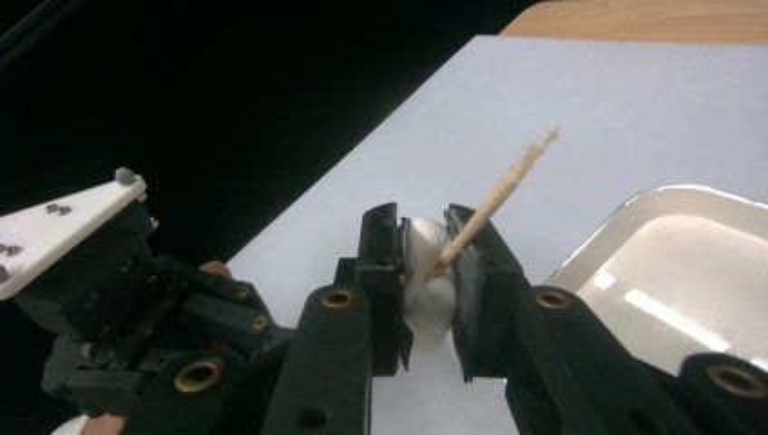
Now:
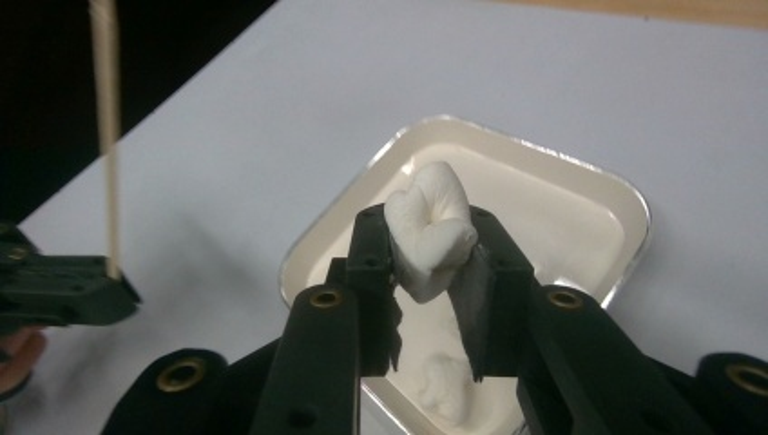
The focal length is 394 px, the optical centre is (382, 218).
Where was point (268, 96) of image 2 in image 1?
[451, 154]
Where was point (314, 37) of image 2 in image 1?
[494, 93]
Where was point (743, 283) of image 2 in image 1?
out of view
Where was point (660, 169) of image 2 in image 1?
out of view
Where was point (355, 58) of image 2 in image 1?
[547, 115]
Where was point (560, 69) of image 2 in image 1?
out of view
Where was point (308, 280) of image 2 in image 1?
hidden
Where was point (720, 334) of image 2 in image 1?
out of view
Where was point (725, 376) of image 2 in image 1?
on the gripper
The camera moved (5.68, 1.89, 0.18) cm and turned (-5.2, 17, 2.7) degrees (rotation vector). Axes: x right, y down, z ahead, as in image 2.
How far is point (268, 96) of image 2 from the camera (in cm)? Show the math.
In image 1: (451, 154)
Lens distortion: small
With the camera's turn undone = (451, 154) rotated by (5.2, -17, -2.7) degrees = (329, 116)
Shift in x = 329 - 268 = 61 px
Pixels from centre = 329 - 382 = -53 px
Depth = (focal length · move right - pixels from centre · move ahead) / shift = (394 · 5.68 - (-53) · 0.18) / 61 = (2237.92 - (-9.54)) / 61 = 2247.46 / 61 = 36.8 cm
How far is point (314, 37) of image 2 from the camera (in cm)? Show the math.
In image 1: (494, 93)
Lens distortion: small
With the camera's turn undone = (494, 93) rotated by (5.2, -17, -2.7) degrees = (369, 55)
Shift in x = 369 - 314 = 55 px
Pixels from centre = 369 - 382 = -13 px
Depth = (focal length · move right - pixels from centre · move ahead) / shift = (394 · 5.68 - (-13) · 0.18) / 55 = (2237.92 - (-2.34)) / 55 = 2240.26 / 55 = 40.7 cm
